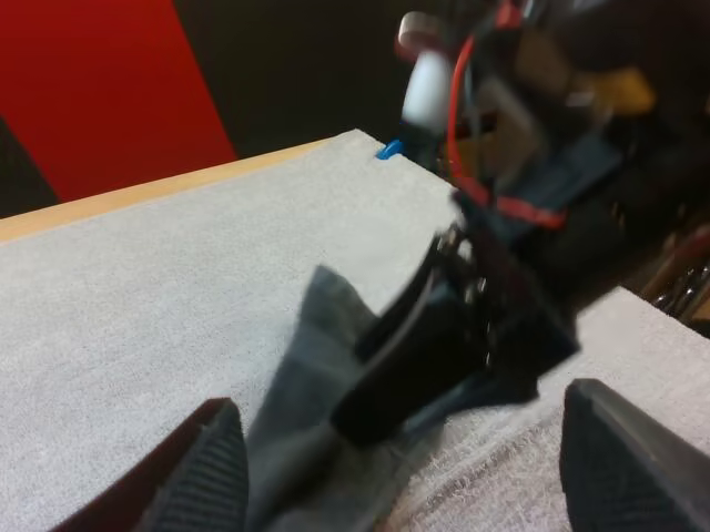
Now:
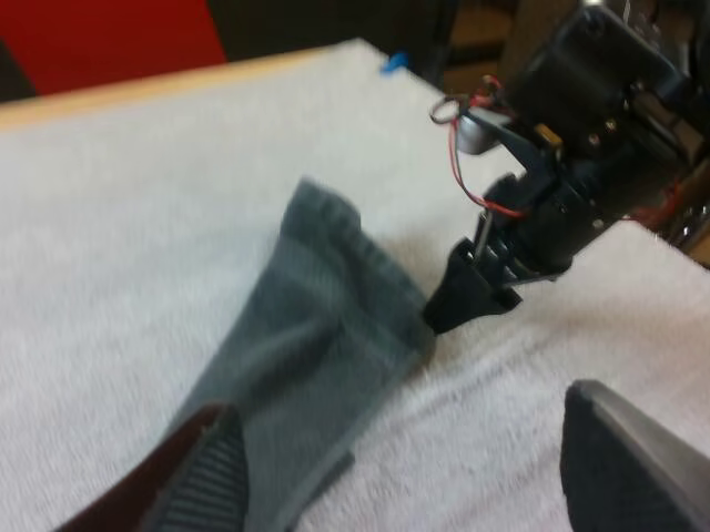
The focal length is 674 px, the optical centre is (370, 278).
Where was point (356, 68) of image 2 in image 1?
[355, 156]
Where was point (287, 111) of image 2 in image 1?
[291, 201]
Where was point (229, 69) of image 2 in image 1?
[234, 163]
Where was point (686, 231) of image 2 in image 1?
[689, 292]
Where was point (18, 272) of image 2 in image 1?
[38, 377]
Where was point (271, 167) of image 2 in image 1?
[277, 258]
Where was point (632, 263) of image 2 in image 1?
[632, 334]
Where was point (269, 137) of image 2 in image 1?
[274, 228]
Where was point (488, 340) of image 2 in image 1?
[494, 422]
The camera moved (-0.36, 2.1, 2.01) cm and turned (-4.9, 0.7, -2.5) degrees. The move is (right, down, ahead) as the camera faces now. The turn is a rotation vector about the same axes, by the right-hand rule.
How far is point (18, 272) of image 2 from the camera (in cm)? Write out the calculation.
Match in image 1: (38, 377)
Lens distortion: small
With the camera's turn undone = (38, 377) rotated by (4.9, -0.7, 2.5) degrees = (28, 304)
Disparity in y = 304 - 272 = 32 px
Pixels from centre = 304 - 278 = 26 px
Depth = (focal length × move down - pixels from centre × move ahead) / disparity = (674 × 2.1 - 26 × 2.01) / 32 = (1415.4 - 52.26) / 32 = 1363.14 / 32 = 42.6 cm
